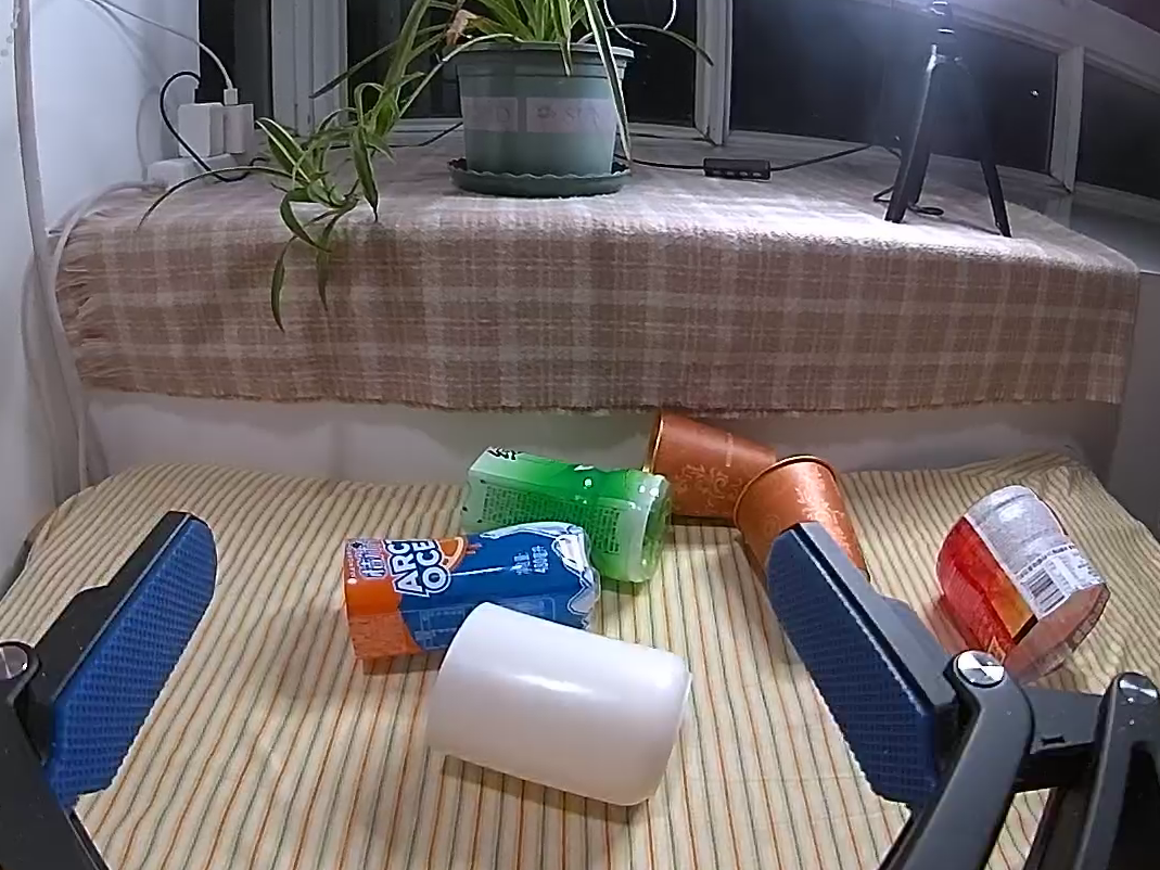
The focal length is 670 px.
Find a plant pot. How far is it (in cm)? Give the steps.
Position in the image: (539, 115)
Opposite edges: (461, 110), (615, 110)
Size in the image = 615 − 461 = 154 px
Actual size ≈ 12.2 cm
Depth = focal length × actual size / size in the image = 670 × 12.2 / 154 = 53.1 cm
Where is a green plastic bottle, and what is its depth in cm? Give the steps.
Position in the image: (510, 487)
Opposite edges: (467, 485), (665, 534)
Size in the image = √((665 − 467)² + (534 − 485)²) = 204 px
Actual size ≈ 12.0 cm
Depth = focal length × actual size / size in the image = 670 × 12.0 / 204 = 39.4 cm
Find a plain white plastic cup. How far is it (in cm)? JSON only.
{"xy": [546, 702], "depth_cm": 22.6}
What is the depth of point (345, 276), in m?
0.43
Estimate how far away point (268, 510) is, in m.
0.44
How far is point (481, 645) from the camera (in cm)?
24.3
